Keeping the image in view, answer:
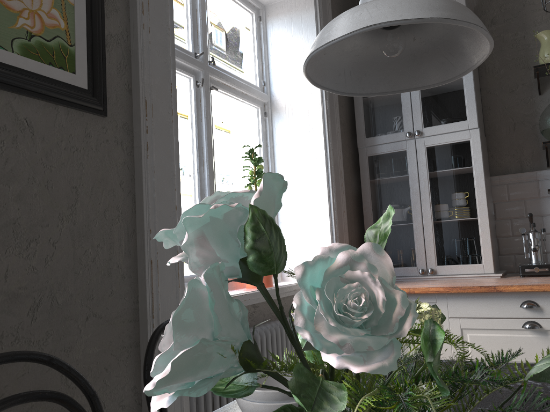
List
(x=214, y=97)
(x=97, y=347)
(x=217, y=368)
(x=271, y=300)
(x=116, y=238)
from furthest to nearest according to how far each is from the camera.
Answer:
(x=214, y=97) → (x=116, y=238) → (x=97, y=347) → (x=271, y=300) → (x=217, y=368)

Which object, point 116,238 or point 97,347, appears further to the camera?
point 116,238

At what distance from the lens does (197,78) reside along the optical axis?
2549mm

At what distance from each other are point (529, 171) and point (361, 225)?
3.87 ft

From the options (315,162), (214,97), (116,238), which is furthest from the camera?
(214,97)

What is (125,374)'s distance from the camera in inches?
56.9

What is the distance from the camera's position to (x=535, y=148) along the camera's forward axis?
317 centimetres

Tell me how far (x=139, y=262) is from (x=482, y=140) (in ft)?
7.68

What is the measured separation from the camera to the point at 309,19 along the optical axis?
10.1ft

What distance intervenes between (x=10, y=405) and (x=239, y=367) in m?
0.87

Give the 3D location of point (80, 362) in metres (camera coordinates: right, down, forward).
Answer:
(-0.59, 0.43, 1.31)

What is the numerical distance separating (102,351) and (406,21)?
3.93 feet

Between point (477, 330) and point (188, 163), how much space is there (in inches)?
244

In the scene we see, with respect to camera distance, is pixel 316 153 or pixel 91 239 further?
pixel 316 153

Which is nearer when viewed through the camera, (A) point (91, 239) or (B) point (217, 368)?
(B) point (217, 368)

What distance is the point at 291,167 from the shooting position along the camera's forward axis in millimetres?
3066

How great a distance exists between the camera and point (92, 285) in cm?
137

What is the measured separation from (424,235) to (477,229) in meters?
0.33

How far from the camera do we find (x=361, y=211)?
345 cm

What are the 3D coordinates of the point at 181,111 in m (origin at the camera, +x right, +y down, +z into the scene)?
(-1.89, -1.57, 7.86)

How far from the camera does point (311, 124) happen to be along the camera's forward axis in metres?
3.02

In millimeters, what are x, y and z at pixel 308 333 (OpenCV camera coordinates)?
(6, 62, 231)

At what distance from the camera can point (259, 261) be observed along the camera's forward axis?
31 cm
